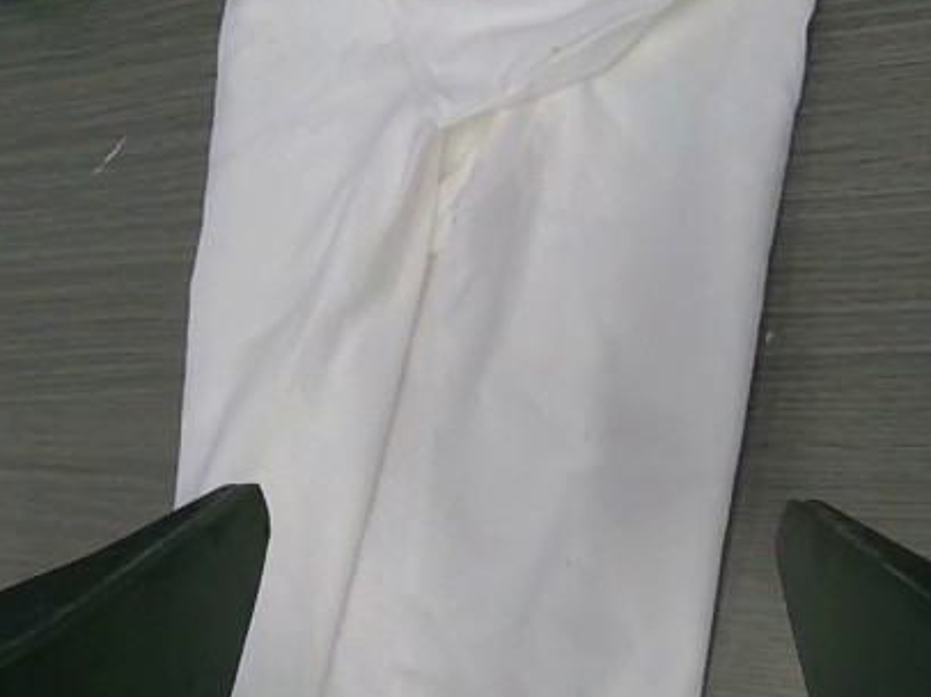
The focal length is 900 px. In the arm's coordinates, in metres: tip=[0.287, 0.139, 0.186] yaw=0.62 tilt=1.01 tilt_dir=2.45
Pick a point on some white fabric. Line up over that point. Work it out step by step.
White fabric: at (512, 76)
Going straight down, the gripper lands at: (707, 502)
Gap right in the picture ~ -0.063 m
Gap up in the picture ~ 0.148 m
Picture right, in the arm's axes = (cos(yaw), sin(yaw)) = (cos(0.62), sin(0.62)) = (0.814, 0.581)
Picture up, in the arm's axes = (-sin(yaw), cos(yaw)) = (-0.581, 0.814)
Move = gap right * picture right + gap up * picture up = -0.063 * (0.814, 0.581) + 0.148 * (-0.581, 0.814) = (-0.137, 0.084) m
New position = tip + move = (0.287, 0.139) + (-0.137, 0.084) = (0.150, 0.223) m
Distance to move = sqrt((-0.137)**2 + 0.084**2) = 0.161 m
Lined up before moving (within 0.02 m)? 0.161 >= 0.02, so no
